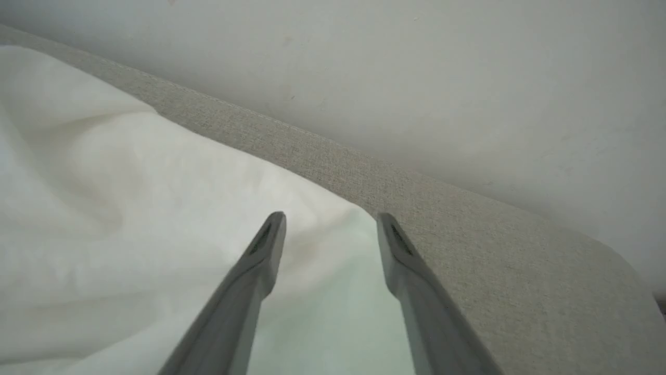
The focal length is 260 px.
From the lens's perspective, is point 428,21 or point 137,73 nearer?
point 428,21

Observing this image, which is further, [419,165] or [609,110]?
[419,165]

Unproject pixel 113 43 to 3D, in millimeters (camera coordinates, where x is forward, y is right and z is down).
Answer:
(255, -223, -148)

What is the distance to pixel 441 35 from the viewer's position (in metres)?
0.180

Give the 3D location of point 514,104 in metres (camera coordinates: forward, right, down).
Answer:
(0.213, 0.157, -0.070)

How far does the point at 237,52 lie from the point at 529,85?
248 mm

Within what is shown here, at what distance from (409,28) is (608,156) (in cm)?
23.5

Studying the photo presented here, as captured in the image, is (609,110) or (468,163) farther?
(468,163)

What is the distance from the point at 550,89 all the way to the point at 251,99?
274 millimetres

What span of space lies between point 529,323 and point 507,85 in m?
0.178

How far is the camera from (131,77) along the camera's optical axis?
225 millimetres

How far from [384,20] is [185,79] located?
0.718 feet

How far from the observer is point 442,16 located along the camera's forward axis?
170mm

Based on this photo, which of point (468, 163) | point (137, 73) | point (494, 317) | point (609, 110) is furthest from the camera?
point (468, 163)

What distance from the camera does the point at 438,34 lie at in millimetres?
180

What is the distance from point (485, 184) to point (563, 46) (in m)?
0.179

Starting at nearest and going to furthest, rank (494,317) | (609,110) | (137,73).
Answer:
(494,317)
(609,110)
(137,73)

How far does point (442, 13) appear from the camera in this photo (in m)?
0.168

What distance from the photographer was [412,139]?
0.279 meters

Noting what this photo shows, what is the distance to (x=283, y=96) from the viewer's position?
0.878ft

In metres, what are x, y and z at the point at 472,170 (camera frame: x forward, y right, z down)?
(0.299, 0.168, -0.019)

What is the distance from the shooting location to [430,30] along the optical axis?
17.9 centimetres

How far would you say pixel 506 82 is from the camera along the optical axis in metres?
0.198
